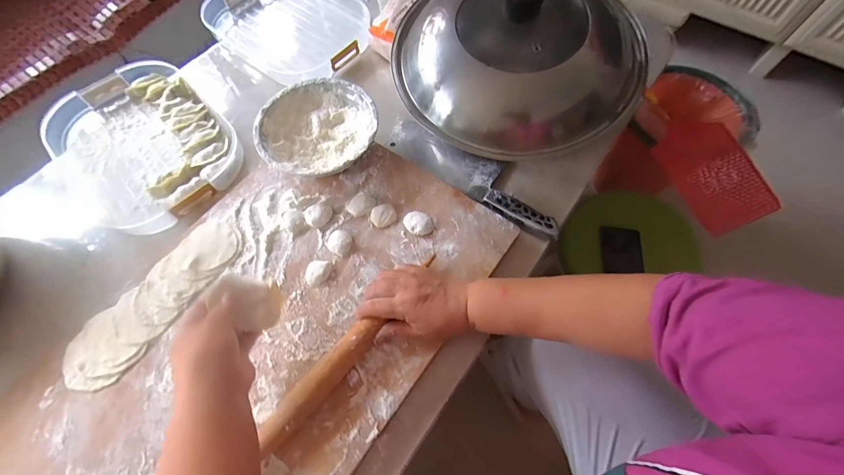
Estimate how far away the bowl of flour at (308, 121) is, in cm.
50.7
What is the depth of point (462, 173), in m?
0.51
